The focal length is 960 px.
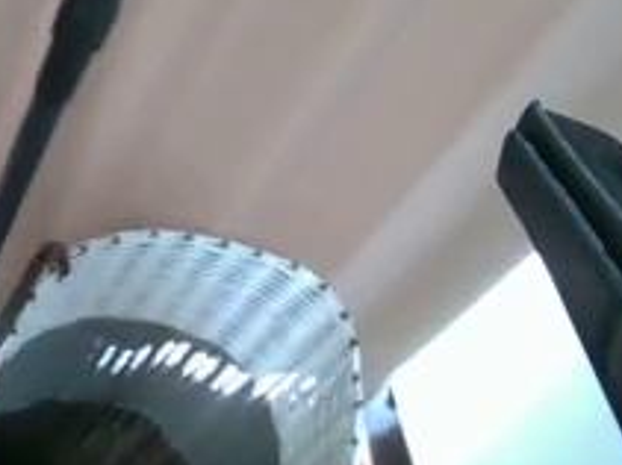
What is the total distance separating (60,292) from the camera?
3.009 ft

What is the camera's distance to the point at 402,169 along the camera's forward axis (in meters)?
1.114

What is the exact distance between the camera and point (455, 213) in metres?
1.176

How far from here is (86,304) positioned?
96.0cm

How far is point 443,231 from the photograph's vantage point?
120.1 cm

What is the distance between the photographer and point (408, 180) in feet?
3.702
